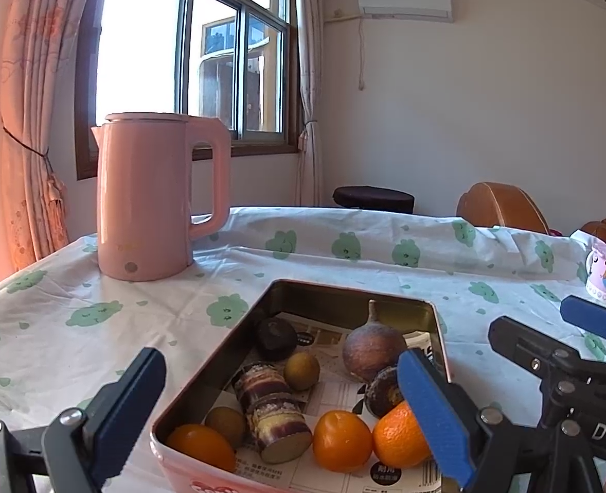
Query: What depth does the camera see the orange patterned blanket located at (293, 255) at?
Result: Not visible.
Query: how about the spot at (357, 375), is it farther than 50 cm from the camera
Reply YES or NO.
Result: NO.
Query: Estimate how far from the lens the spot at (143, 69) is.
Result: 109.8 cm.
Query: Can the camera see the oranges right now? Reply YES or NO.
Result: YES.
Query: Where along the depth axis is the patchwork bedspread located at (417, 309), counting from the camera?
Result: Not visible.
